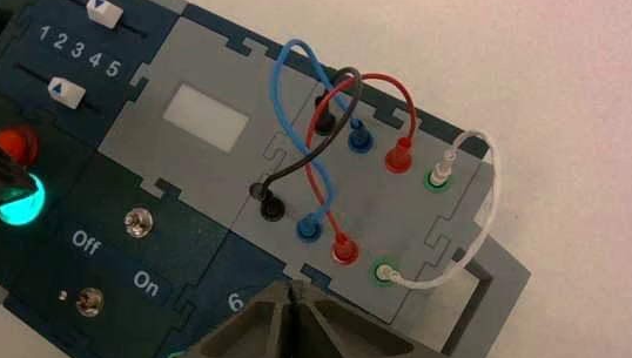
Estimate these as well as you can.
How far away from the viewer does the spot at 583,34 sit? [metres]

0.377 m.

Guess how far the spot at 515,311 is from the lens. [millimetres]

333 mm.

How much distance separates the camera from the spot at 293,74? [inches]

11.6 in.

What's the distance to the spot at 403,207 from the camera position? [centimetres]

27.0 cm.

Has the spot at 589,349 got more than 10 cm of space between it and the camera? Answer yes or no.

Yes.

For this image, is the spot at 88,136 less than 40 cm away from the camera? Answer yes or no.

Yes.

